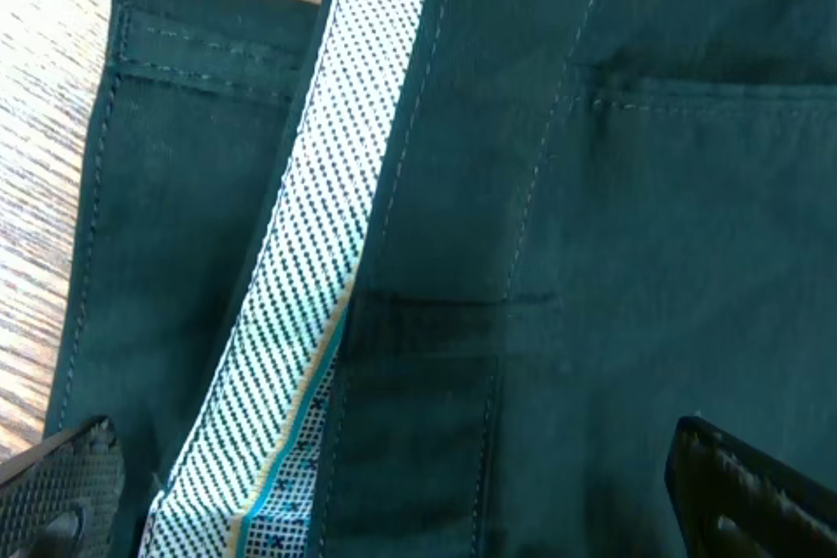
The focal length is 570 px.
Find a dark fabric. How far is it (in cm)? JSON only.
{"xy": [186, 153], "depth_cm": 11.5}
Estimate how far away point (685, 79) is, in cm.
15.9
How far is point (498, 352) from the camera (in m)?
0.142
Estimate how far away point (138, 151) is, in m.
0.112
